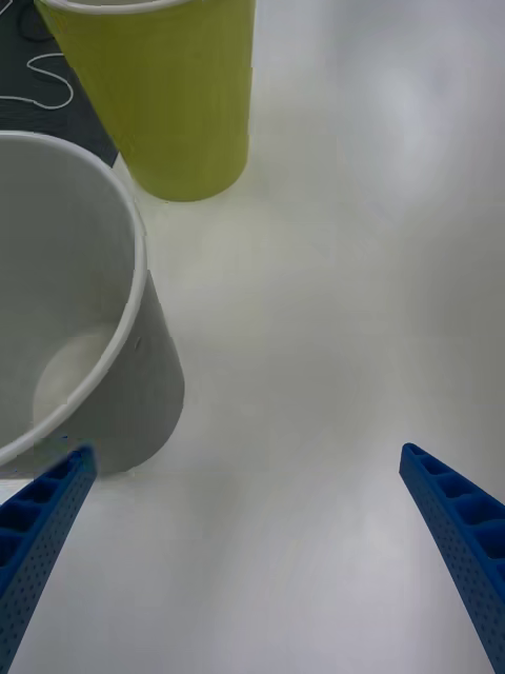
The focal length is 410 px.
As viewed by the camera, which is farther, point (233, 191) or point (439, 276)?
point (233, 191)

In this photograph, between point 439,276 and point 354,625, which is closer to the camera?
point 354,625

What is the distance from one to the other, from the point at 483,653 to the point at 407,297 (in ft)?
1.040

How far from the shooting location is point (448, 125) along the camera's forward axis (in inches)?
21.34

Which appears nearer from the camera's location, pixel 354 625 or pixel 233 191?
pixel 354 625

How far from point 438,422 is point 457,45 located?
56.6 centimetres

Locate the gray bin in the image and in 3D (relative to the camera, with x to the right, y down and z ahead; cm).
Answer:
[75, 348], at (-18.4, 0.9, 43.2)

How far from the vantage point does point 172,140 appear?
42.1 cm

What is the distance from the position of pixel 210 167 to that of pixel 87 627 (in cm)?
46.8

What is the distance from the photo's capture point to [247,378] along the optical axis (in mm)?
419

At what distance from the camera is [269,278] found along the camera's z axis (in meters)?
0.464

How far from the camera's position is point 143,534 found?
36.7 centimetres

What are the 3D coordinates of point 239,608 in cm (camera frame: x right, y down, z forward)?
(-0.9, 22.4, 34.1)

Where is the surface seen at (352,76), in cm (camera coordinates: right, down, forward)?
(14.7, -37.8, 59.0)

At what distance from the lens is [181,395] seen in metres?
0.397

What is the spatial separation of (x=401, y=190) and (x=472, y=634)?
0.454 m

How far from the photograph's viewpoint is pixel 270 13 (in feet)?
2.166

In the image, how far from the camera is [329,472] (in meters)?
0.379
